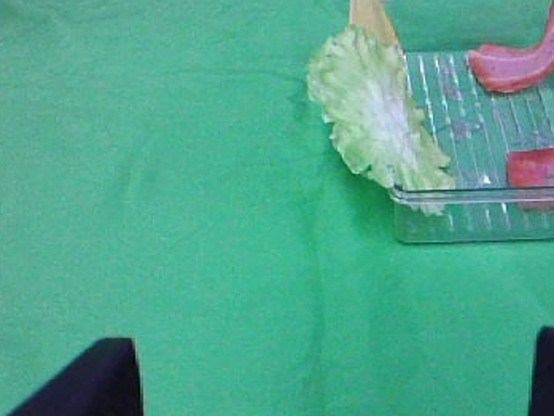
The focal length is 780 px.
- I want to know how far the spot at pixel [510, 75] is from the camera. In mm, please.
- 527 mm.
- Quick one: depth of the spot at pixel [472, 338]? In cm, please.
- 40.5 cm.
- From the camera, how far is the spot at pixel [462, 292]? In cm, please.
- 42.3 cm.
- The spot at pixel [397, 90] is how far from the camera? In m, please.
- 0.463 m.
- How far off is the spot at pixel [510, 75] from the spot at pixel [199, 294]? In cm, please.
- 26.1 cm.
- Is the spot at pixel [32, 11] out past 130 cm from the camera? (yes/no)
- No.
